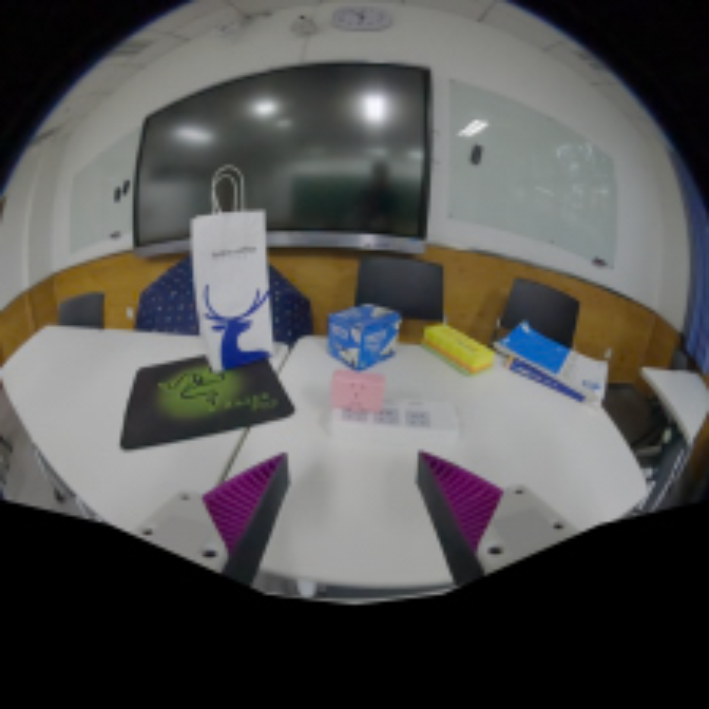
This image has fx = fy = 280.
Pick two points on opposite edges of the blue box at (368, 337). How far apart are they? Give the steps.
True span ≈ 13.0 cm
Edges: (330, 337), (397, 337)
Span in pixels = 397 − 330 = 67 px
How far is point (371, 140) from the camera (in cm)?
106.4
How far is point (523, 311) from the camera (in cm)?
126.1
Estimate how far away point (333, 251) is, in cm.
146.2
